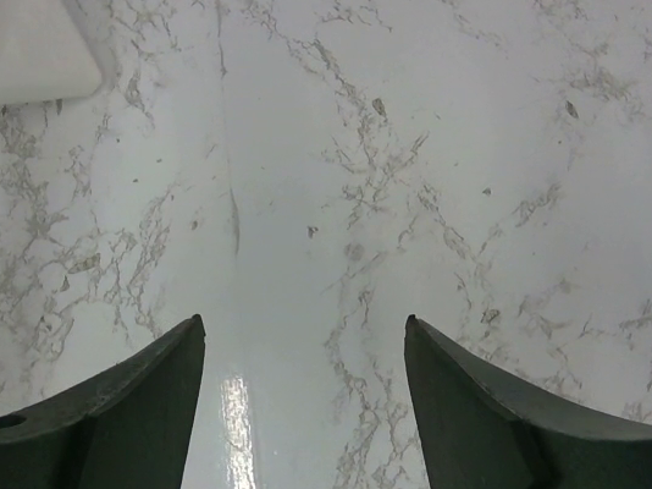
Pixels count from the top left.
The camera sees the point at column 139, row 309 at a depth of 33 cm.
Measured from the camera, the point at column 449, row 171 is 33 cm away.
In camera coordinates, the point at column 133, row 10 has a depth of 39 cm.
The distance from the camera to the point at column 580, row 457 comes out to 5 cm.
